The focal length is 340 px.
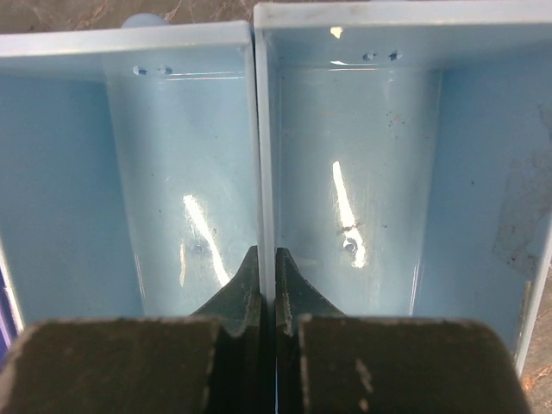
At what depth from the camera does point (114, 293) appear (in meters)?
0.178

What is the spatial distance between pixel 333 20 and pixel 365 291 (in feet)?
0.455

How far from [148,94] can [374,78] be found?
0.344 ft

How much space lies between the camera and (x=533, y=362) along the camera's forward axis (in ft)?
0.559

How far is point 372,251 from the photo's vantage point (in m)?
0.174

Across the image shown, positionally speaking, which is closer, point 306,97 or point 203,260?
point 306,97

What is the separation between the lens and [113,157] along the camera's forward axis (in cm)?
17.1

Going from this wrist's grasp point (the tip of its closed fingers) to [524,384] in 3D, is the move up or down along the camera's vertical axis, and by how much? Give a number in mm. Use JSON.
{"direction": "down", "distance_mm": 71}

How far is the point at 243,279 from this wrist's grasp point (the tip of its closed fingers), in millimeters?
45

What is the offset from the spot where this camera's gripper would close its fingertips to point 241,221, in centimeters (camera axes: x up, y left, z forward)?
(1.4, 1.5, 2.7)

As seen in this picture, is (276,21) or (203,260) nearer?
(276,21)

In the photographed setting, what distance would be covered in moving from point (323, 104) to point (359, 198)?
0.048m

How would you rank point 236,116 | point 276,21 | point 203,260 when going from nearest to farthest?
point 276,21, point 236,116, point 203,260

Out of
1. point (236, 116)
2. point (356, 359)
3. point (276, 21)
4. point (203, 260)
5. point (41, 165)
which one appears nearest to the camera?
point (356, 359)

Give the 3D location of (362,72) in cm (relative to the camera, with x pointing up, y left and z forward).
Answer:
(5.9, -3.9, 14.7)

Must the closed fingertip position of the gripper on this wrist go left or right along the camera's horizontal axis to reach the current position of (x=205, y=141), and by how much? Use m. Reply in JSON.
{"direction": "left", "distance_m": 0.032}

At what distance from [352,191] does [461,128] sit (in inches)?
2.12

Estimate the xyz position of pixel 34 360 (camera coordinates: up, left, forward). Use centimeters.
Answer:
(-1.5, 2.3, 3.3)

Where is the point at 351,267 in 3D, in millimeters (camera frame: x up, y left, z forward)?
(-31, -40, 177)

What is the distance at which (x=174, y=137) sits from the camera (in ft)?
0.546

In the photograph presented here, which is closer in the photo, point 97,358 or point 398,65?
point 97,358

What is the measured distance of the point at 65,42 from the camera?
9.3 centimetres

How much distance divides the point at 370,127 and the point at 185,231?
10.8 cm

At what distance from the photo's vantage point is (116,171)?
0.174 metres

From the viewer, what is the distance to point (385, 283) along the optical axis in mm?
180

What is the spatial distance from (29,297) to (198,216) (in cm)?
8.0

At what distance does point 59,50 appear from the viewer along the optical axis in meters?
0.094
